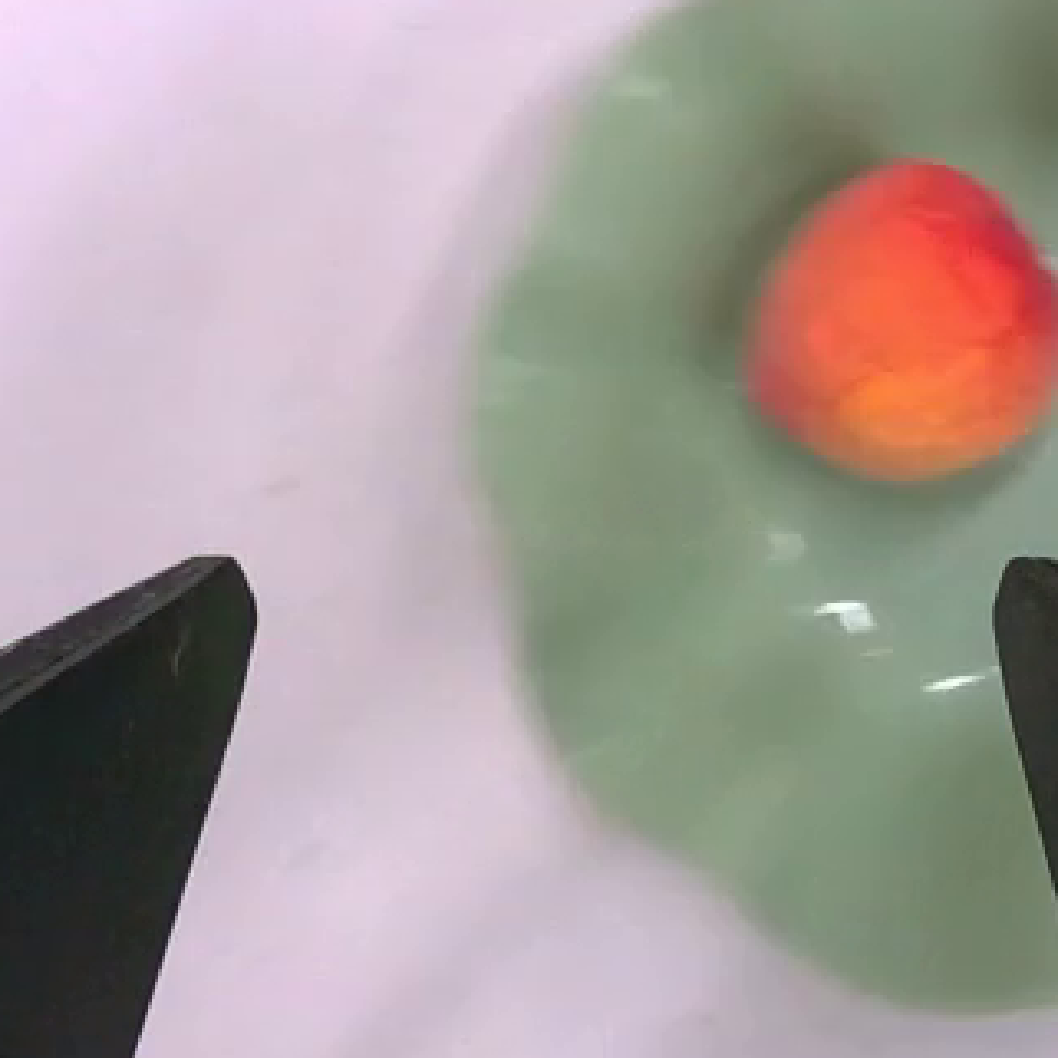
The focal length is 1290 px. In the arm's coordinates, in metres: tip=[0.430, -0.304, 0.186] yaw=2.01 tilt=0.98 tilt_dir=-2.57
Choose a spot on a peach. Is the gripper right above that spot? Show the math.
Peach: at (914, 314)
Spot straight below the gripper: (768, 573)
Offset right in the picture ≈ 0.035 m
Offset up in the picture ≈ 0.051 m
Picture right, in the arm's axes = (cos(yaw), sin(yaw)) = (cos(2.01), sin(2.01)) = (-0.425, 0.905)
Picture up, in the arm's axes = (-sin(yaw), cos(yaw)) = (-0.905, -0.425)
Move = offset right × picture right + offset up × picture up = 0.035 × (-0.425, 0.905) + 0.051 × (-0.905, -0.425) = (-0.061, 0.010) m
Target = tip + move = (0.430, -0.304) + (-0.061, 0.010) = (0.369, -0.294) m
Distance to move = √((-0.061)² + 0.010²) = 0.062 m
Lined up (within 0.02 m)? 0.062 ≥ 0.02, so no
